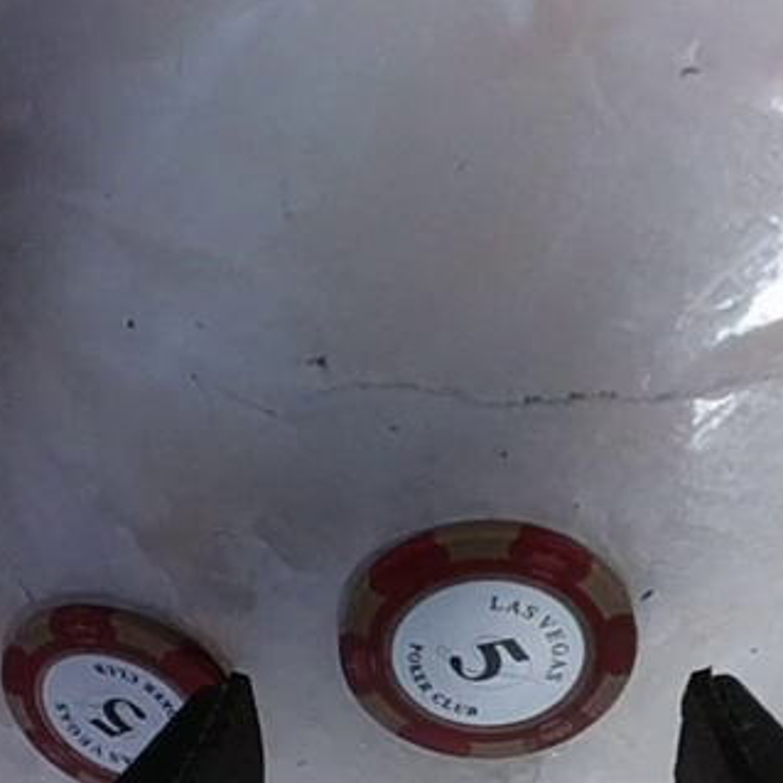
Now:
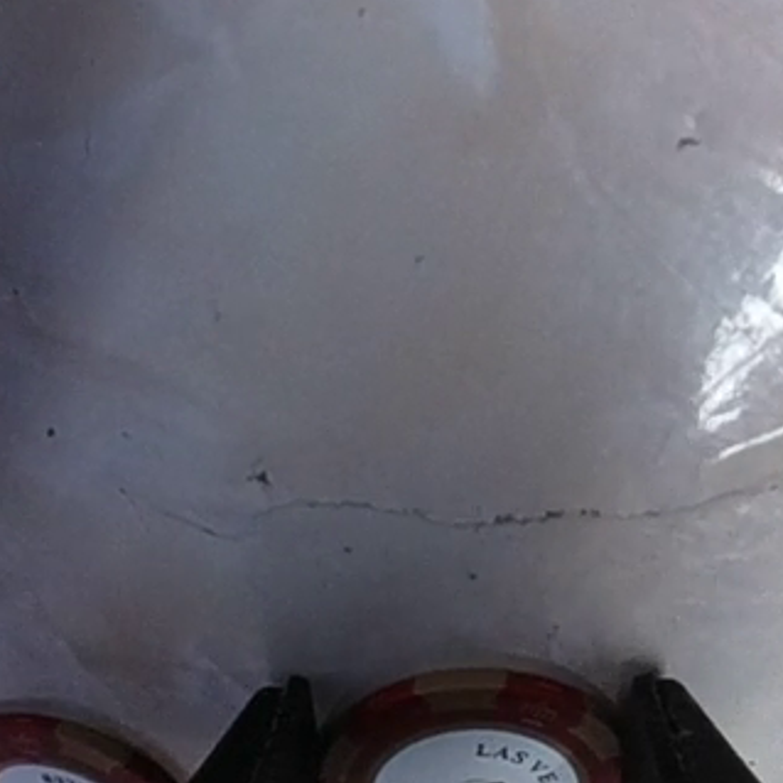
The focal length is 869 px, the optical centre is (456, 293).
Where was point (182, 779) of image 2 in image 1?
[228, 666]
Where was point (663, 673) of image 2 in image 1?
[673, 554]
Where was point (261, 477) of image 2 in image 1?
[320, 361]
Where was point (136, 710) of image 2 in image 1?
[189, 595]
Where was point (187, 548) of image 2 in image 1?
[249, 430]
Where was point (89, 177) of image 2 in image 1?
[180, 95]
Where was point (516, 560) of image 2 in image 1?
[543, 439]
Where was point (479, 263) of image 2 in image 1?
[515, 170]
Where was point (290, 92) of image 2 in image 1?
[358, 24]
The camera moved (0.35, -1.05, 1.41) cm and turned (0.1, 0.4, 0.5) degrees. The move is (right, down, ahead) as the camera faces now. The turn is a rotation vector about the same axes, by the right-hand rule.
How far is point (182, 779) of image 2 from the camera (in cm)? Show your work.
In image 1: (228, 666)
Lens distortion: too large to triangulate
Depth ≈ 9.9 cm
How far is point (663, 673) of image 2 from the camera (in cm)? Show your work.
In image 1: (673, 554)
Lens distortion: too large to triangulate
Depth ≈ 9.3 cm
